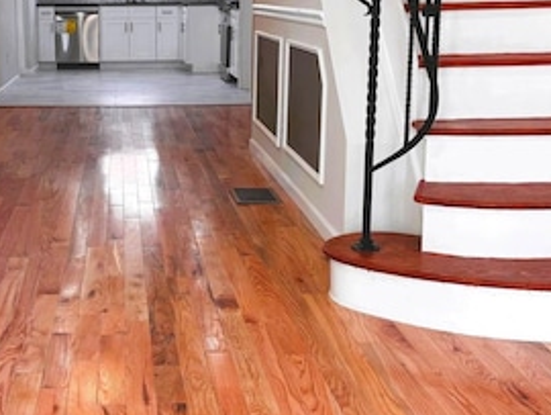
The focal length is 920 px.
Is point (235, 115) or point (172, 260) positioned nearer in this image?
point (172, 260)

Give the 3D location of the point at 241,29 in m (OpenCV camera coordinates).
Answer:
(-0.38, -1.99, 10.30)

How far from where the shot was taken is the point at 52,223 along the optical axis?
4248 mm

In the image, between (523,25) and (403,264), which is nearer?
(403,264)

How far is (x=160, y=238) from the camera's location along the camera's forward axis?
405 cm

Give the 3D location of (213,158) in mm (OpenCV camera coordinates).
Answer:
(-409, -320, 5999)

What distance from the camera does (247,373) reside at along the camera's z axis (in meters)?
2.68

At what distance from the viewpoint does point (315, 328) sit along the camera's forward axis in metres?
3.06

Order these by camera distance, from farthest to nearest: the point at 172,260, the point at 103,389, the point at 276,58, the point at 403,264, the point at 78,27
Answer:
the point at 78,27, the point at 276,58, the point at 172,260, the point at 403,264, the point at 103,389

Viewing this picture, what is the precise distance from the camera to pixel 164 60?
507 inches

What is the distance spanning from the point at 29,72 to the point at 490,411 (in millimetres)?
10213

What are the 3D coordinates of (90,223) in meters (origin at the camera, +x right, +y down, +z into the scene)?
(-0.87, 0.08, 4.27)

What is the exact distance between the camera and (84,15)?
40.6ft

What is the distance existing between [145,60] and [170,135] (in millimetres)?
6217

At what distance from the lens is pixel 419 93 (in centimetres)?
363

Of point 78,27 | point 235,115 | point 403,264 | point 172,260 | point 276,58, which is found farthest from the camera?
point 78,27

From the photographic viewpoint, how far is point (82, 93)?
9.57 metres

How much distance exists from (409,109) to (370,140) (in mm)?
186

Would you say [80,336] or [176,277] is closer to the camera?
[80,336]

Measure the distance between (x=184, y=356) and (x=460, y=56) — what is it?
5.72 ft

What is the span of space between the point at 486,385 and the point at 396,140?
4.18ft

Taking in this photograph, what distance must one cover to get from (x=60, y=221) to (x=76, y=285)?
0.98 metres

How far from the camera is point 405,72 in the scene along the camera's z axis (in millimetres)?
3677
